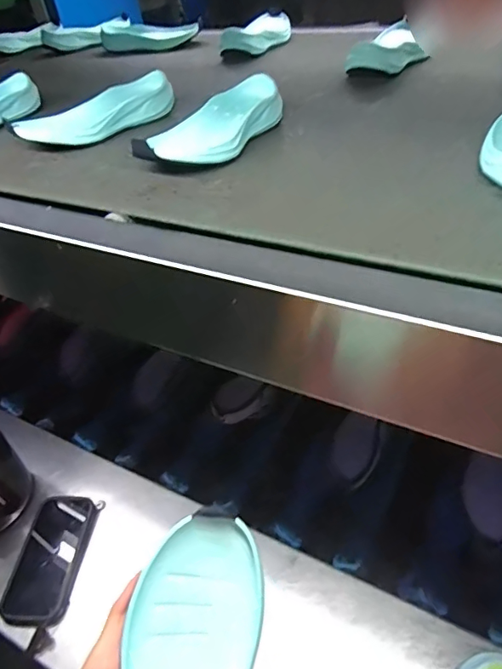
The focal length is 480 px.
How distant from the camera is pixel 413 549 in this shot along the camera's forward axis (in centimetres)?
64.7

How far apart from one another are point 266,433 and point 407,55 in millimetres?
575

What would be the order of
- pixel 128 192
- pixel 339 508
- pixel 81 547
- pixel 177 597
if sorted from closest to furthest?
1. pixel 177 597
2. pixel 128 192
3. pixel 81 547
4. pixel 339 508

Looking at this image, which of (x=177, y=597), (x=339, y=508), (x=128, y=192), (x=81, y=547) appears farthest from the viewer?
(x=339, y=508)

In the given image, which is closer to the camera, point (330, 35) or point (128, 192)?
point (128, 192)

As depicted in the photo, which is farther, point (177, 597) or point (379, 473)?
point (379, 473)

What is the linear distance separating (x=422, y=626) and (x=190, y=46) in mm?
997

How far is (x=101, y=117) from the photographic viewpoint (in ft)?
1.826

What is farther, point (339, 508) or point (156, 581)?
point (339, 508)

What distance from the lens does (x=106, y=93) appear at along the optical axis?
60.1cm

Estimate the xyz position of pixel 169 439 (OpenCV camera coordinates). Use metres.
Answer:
(-0.139, 0.180, 0.815)

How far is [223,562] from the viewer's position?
31.1cm

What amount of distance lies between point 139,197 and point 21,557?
50.0 cm

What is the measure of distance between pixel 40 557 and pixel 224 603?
0.427 m

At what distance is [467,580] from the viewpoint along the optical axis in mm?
632

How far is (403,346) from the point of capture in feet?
1.758

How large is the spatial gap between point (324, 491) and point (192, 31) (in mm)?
858

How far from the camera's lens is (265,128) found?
51.8 centimetres

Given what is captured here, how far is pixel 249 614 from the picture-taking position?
298 millimetres

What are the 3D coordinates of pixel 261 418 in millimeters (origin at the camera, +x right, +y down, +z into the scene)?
(18, 138, 786)

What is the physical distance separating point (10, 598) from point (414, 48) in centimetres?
86.3

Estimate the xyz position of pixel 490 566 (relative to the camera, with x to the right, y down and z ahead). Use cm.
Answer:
(31.6, 30.6, 62.9)

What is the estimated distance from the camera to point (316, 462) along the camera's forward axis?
731 millimetres
